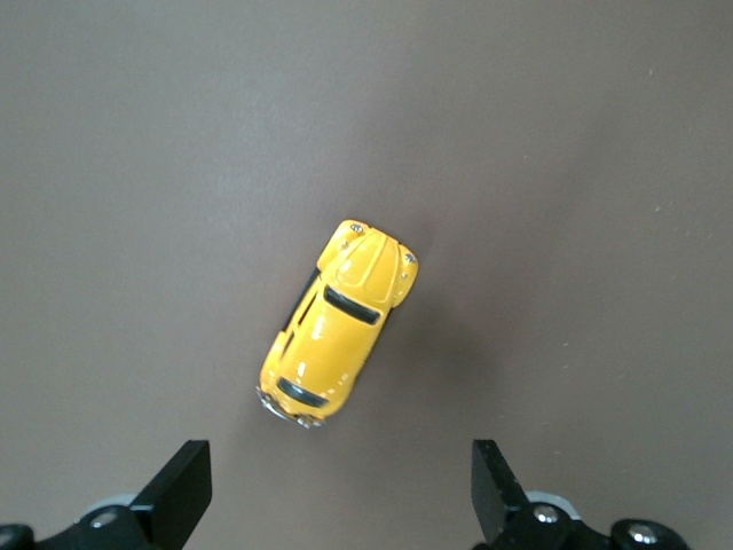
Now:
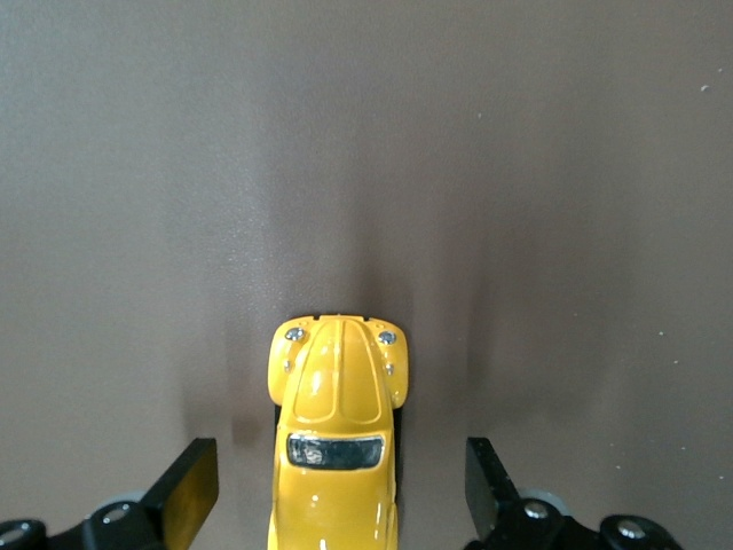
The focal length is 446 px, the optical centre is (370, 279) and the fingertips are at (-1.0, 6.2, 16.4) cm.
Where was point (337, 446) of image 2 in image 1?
[353, 304]
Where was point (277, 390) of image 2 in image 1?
[325, 259]
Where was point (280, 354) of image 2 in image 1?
[341, 235]
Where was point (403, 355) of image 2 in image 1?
[413, 274]
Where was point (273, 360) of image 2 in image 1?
[335, 237]
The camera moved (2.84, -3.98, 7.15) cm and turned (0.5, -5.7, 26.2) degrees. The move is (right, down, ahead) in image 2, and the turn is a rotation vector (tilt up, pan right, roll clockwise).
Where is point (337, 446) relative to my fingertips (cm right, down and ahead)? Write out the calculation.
Same point in image 1: (353, 304)
Lens distortion: small
Without the rotation = (353, 304) rotated by (-0.5, 5.7, -26.2) degrees = (410, 303)
Shift in y = 303 − 446 = -143 px
Pixels from centre = 303 − 279 = 24 px
Depth = (focal length × move down − pixels from centre × move ahead) ÷ shift = (446 × (-3.98) − 24 × 7.15) ÷ (-143) = (-1775.08 − 171.6) ÷ (-143) = -1946.68 ÷ (-143) = 13.6 cm
Right of the camera = (x − centre x) × depth ÷ focal length = (337 − 370) × 13.6 ÷ 446 = -1.0 cm
Down from the camera = (y − centre y) × depth ÷ focal length = (446 − 279) × 13.6 ÷ 446 = 5.1 cm
From the fingertips = (right, down, depth) − fingertips = (-1.0, 5.1, 13.6) − (-1.0, 6.2, 16.4) = (0.0, -1.1, -2.8) cm
Would the fingertips close on that exact spot? maybe
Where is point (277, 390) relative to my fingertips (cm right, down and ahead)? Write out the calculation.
Same point in image 1: (325, 259)
Lens distortion: small
Without the rotation = (325, 259) rotated by (-0.5, 5.7, -26.2) degrees = (365, 275)
Shift in y = 275 − 390 = -115 px
Pixels from centre = 275 − 279 = -4 px
Depth = (focal length × move down − pixels from centre × move ahead) ÷ shift = (446 × (-3.98) − (-4) × 7.15) ÷ (-115) = (-1775.08 − (-28.6)) ÷ (-115) = -1746.48 ÷ (-115) = 15.2 cm
Right of the camera = (x − centre x) × depth ÷ focal length = (277 − 370) × 15.2 ÷ 446 = -3.2 cm
Down from the camera = (y − centre y) × depth ÷ focal length = (390 − 279) × 15.2 ÷ 446 = 3.8 cm
From the fingertips = (right, down, depth) − fingertips = (-3.2, 3.8, 15.2) − (-1.0, 6.2, 16.4) = (-2.2, -2.4, -1.2) cm
Would the fingertips close on that exact spot? no
